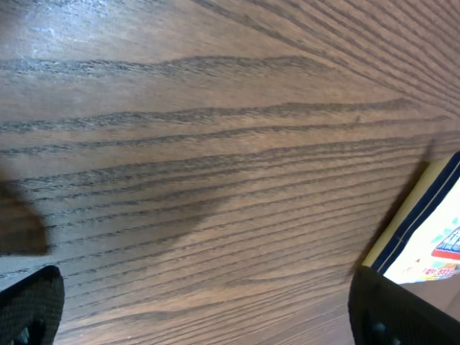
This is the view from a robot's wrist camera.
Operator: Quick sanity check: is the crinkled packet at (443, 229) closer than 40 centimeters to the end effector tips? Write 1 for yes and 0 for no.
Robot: 1
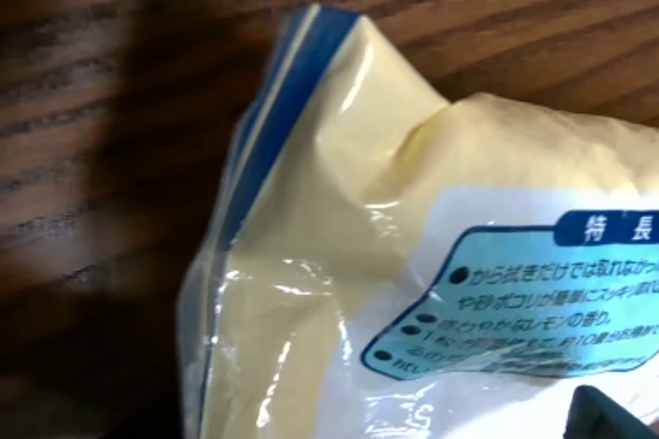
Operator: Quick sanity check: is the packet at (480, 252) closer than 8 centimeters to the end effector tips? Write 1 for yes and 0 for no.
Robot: 1
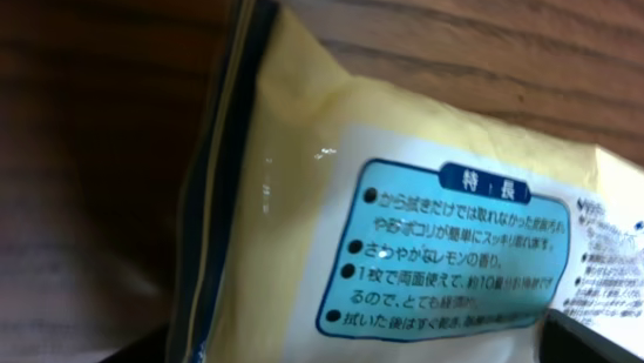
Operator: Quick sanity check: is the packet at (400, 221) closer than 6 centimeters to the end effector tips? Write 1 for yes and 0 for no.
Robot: 1
